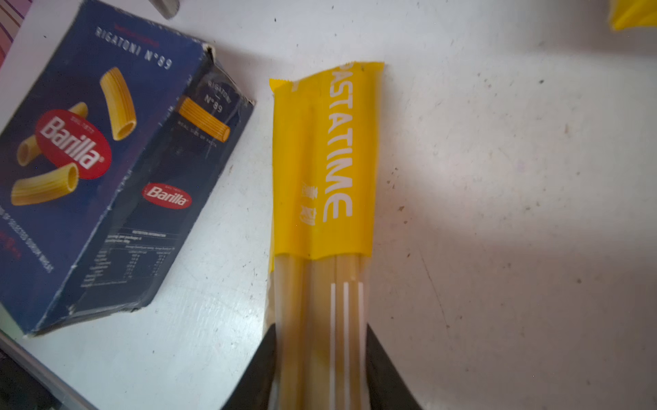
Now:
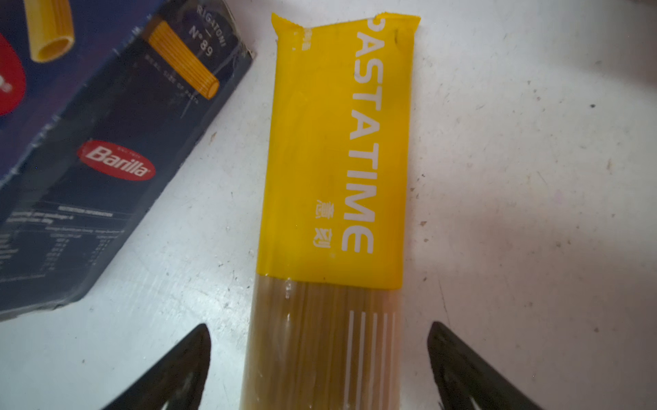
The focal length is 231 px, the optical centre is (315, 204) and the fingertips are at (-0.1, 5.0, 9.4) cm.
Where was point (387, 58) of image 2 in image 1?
[355, 79]
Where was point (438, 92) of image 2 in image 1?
[400, 99]
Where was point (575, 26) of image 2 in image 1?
[514, 20]
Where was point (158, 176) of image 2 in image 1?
[194, 204]
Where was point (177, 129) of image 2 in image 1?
[203, 167]
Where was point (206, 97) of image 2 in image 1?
[222, 141]
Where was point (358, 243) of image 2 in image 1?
[336, 209]
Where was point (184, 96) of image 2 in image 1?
[206, 143]
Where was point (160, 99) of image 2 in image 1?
[190, 148]
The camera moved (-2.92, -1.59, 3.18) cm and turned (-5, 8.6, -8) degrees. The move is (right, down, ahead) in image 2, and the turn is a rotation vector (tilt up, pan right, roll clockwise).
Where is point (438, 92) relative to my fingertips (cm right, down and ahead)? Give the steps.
In image 1: (400, 99)
Lens distortion: small
With the camera's turn undone = (400, 99) rotated by (5, -8.6, 8) degrees = (380, 90)
Parallax in x = 380 - 438 = -58 px
Pixels from centre = 380 - 315 = 65 px
Depth = (focal length * move right - pixels from centre * move ahead) / parallax = (231 * (-2.92) - 65 * 3.18) / (-58) = (-674.52 - 206.7) / (-58) = -881.22 / (-58) = 15.2 cm
Right of the camera ≈ 8.2 cm
Down from the camera ≈ -6.9 cm
From the fingertips = (right, down, depth) - fingertips = (8.2, -6.9, 15.2) - (-0.1, 5.0, 9.4) = (8.3, -11.9, 5.8) cm
Between the fingers? no
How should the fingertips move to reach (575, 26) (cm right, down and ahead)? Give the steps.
In image 1: (514, 20)
Lens distortion: small
With the camera's turn undone = (514, 20) rotated by (5, -8.6, 8) degrees = (493, 36)
Parallax in x = 493 - 575 = -82 px
Pixels from centre = 493 - 315 = 178 px
Depth = (focal length * move right - pixels from centre * move ahead) / parallax = (231 * (-2.92) - 178 * 3.18) / (-82) = (-674.52 - 566.04) / (-82) = -1240.56 / (-82) = 15.1 cm
Right of the camera ≈ 17.1 cm
Down from the camera ≈ -10.9 cm
From the fingertips = (right, down, depth) - fingertips = (17.1, -10.9, 15.1) - (-0.1, 5.0, 9.4) = (17.2, -15.9, 5.7) cm
Between the fingers? no
